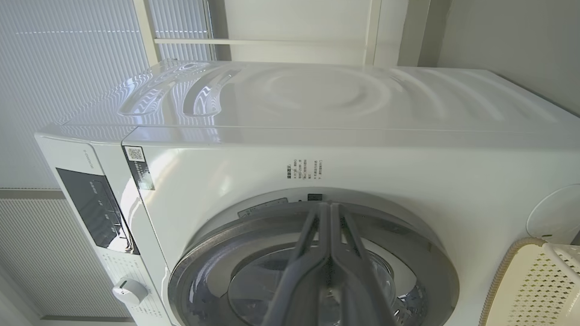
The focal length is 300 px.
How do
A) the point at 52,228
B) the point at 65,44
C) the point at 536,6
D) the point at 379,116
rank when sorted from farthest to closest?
the point at 52,228 > the point at 65,44 > the point at 536,6 > the point at 379,116

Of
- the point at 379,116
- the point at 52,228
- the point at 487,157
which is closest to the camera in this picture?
the point at 487,157

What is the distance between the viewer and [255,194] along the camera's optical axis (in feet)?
1.29

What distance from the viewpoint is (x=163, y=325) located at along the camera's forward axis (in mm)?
582

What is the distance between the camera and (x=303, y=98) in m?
0.47

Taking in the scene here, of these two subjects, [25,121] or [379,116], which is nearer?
[379,116]

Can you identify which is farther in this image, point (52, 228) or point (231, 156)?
point (52, 228)

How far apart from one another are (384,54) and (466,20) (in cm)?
31.4

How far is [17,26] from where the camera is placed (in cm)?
106.6

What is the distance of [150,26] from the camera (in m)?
0.97

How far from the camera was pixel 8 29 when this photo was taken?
107.3 cm

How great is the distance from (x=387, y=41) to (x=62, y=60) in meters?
1.17

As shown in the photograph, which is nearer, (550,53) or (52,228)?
(550,53)

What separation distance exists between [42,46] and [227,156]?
3.818ft

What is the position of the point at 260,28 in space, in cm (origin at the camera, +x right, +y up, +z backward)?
(-9.8, 46.4, -102.0)

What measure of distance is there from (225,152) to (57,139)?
8.17 inches

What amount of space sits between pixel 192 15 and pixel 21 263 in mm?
1661

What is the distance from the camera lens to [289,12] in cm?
98.5

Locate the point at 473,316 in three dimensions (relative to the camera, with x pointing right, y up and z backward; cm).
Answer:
(35.0, -29.4, -51.9)

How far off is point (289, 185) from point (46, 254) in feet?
5.95

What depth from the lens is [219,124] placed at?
403 mm

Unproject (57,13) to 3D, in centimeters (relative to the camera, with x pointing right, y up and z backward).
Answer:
(-78.7, 50.8, -103.7)

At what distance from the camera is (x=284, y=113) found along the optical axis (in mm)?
426
